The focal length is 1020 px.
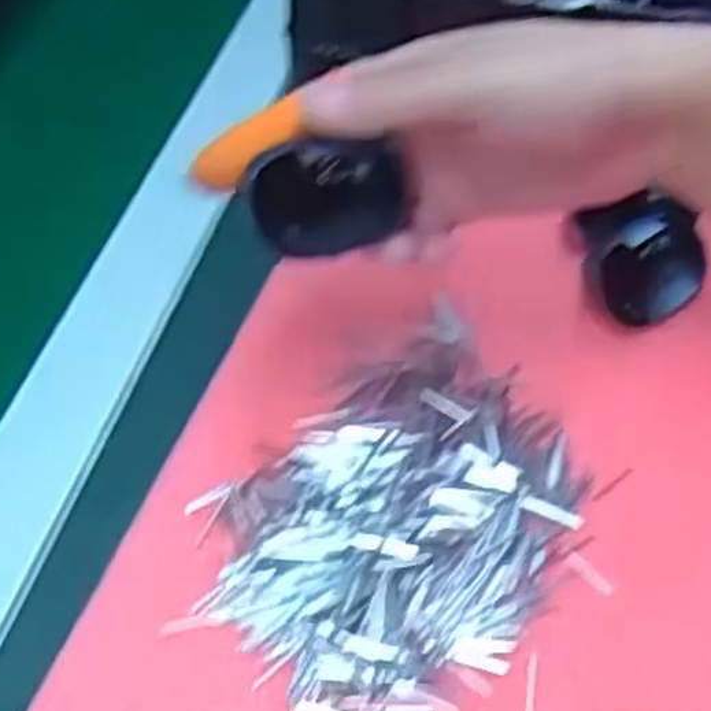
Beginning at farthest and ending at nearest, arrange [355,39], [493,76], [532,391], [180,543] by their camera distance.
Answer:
1. [355,39]
2. [532,391]
3. [180,543]
4. [493,76]

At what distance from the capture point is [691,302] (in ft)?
1.39

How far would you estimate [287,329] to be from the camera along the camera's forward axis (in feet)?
1.34

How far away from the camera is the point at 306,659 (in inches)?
12.84

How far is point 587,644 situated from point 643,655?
18mm

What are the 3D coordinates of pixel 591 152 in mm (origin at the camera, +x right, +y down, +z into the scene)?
(78, -67, 335)

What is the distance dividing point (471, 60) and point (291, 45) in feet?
0.62

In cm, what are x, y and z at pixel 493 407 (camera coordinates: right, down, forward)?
(5.3, 2.0, 38.9)

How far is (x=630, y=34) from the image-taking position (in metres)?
0.33

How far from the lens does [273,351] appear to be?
403mm

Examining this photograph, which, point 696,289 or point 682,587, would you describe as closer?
point 682,587

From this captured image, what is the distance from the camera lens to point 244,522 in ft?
1.17

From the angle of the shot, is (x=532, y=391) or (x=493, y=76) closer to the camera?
(x=493, y=76)

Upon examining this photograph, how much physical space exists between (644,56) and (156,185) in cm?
24.8

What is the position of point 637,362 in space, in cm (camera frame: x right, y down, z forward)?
(11.3, 0.3, 40.7)

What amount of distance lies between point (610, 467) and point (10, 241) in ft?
2.85

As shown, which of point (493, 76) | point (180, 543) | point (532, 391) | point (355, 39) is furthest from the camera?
point (355, 39)

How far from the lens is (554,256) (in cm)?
44.4

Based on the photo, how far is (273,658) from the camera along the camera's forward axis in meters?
0.33

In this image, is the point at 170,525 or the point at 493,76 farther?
the point at 170,525

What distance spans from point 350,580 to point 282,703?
0.145 ft

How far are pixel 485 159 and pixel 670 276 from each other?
0.12 m

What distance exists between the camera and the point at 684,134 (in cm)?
33.2
